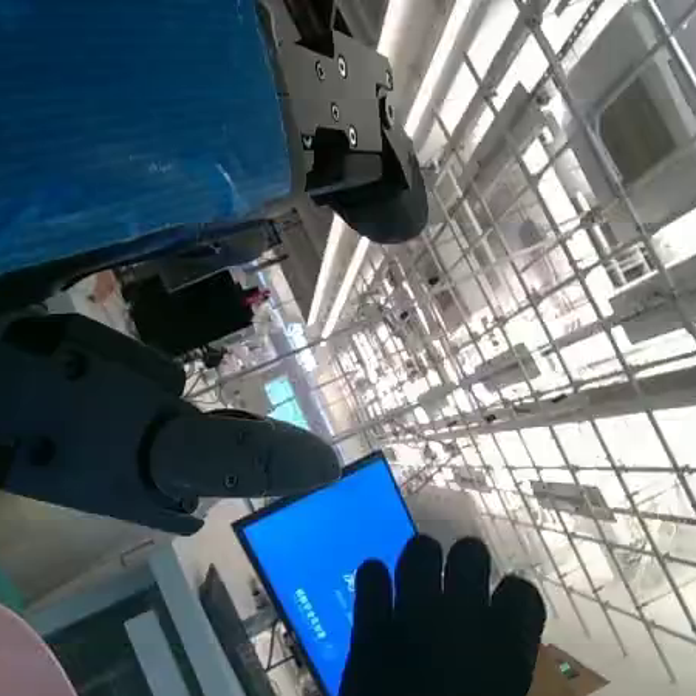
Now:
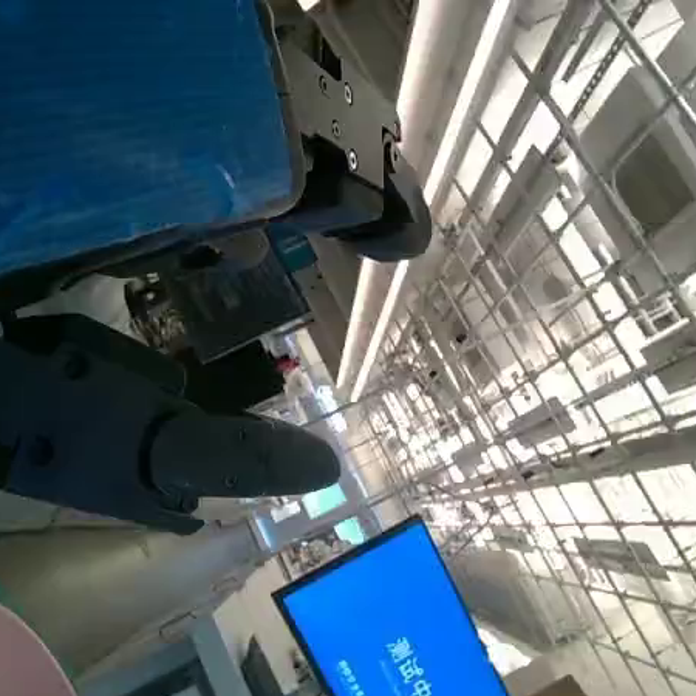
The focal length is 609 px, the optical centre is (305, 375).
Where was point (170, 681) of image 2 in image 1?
[128, 605]
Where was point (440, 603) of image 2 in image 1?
[397, 537]
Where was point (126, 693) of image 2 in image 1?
[84, 616]
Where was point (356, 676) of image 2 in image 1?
[312, 604]
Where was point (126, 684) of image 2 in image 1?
[84, 608]
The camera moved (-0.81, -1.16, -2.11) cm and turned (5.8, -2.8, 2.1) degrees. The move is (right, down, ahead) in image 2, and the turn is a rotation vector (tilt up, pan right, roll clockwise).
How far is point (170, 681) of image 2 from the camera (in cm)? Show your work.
In image 1: (128, 605)
Lens distortion: small
Without the rotation = (128, 605) rotated by (-5.8, 2.8, -2.1) degrees = (163, 681)
Disparity in x = 163 - 170 = -7 px, too small to triangulate
Depth ~ 104.6 cm
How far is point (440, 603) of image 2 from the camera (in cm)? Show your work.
In image 1: (397, 537)
Lens distortion: small
Without the rotation = (397, 537) rotated by (-5.8, 2.8, -2.1) degrees = (439, 603)
Disparity in x = 439 - 440 = -1 px, too small to triangulate
Depth ~ 115.4 cm
